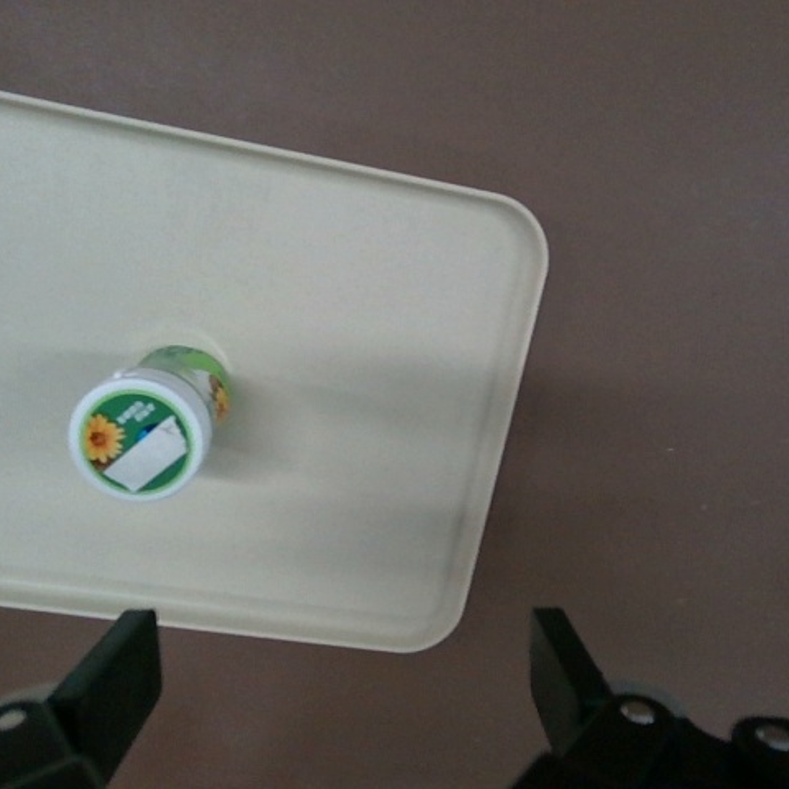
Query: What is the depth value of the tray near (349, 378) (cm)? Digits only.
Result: 35
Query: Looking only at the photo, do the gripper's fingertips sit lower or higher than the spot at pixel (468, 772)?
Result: higher
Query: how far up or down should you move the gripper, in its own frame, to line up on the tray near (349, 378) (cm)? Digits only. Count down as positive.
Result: -4
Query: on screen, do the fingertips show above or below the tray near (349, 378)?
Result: below
